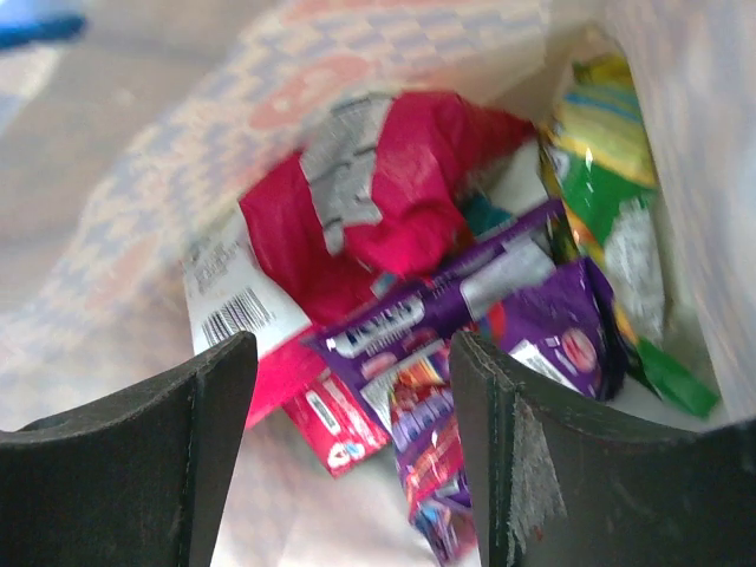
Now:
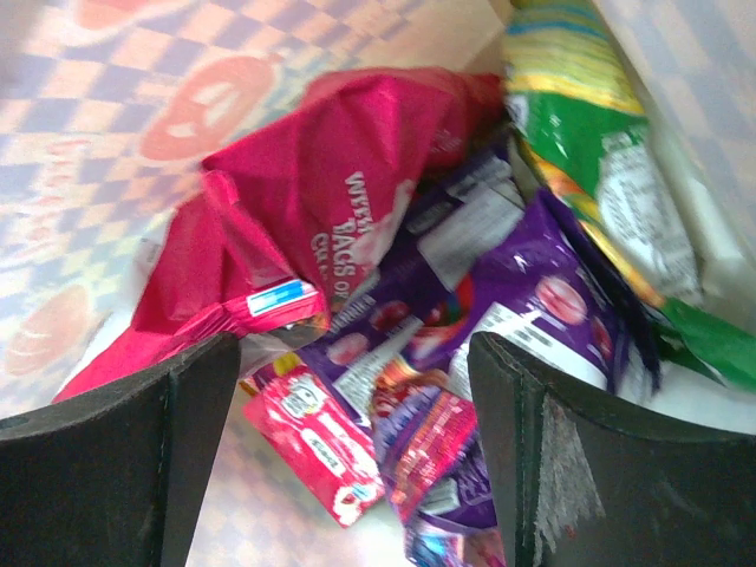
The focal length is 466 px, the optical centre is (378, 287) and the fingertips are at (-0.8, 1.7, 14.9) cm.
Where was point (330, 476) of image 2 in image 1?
[327, 433]
